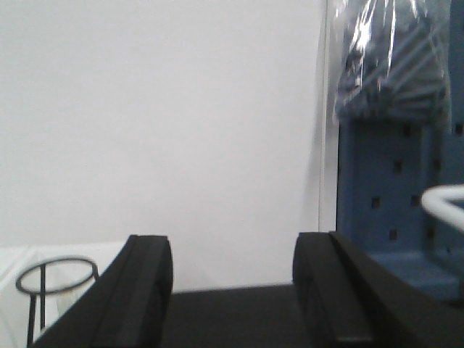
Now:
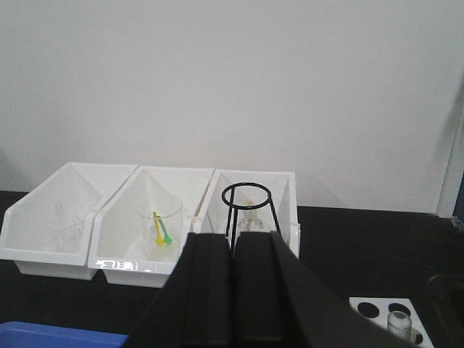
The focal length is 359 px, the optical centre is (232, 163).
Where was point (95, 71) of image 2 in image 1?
out of view
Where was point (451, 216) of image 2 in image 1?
hidden
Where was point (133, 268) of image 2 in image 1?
out of view
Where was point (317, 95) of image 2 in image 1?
[167, 145]
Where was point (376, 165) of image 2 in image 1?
[245, 226]
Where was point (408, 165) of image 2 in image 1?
[278, 223]
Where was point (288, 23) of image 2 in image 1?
[123, 63]
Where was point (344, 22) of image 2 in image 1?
[186, 63]
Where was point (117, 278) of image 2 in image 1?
out of view
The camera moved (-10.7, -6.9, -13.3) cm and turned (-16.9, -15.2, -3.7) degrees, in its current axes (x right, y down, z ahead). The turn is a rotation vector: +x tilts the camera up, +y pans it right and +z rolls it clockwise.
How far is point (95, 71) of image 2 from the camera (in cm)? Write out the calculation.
Match in image 1: out of view, so can't triangulate
Depth by eye ~ 72.4 cm
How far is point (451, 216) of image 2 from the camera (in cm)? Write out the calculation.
Match in image 1: hidden, so can't triangulate
Depth by eye ~ 72.5 cm
